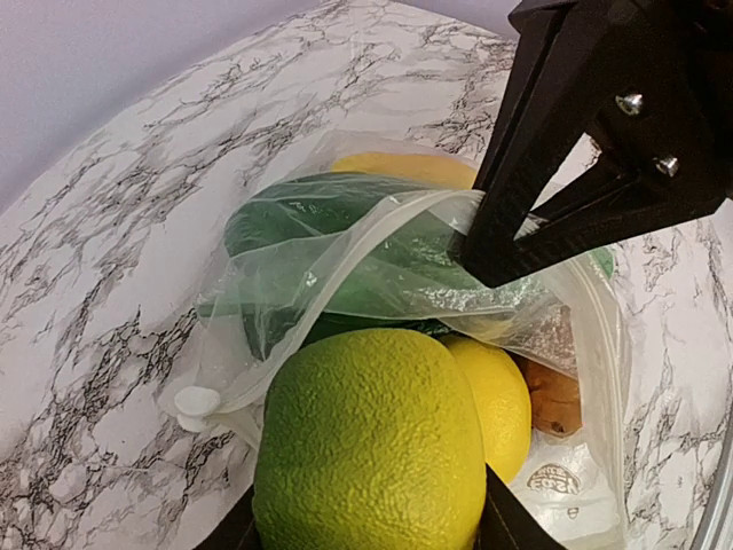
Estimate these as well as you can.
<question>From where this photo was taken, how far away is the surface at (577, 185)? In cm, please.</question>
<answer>About 10.9 cm.</answer>
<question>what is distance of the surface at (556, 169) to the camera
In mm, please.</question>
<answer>About 83 mm.</answer>
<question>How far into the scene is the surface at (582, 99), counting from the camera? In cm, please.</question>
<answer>About 6.9 cm.</answer>
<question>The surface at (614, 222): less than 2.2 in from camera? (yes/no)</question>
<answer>No.</answer>
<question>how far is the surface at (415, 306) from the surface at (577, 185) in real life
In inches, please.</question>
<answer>About 2.7 in.</answer>
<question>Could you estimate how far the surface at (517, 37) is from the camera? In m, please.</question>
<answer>About 0.488 m.</answer>
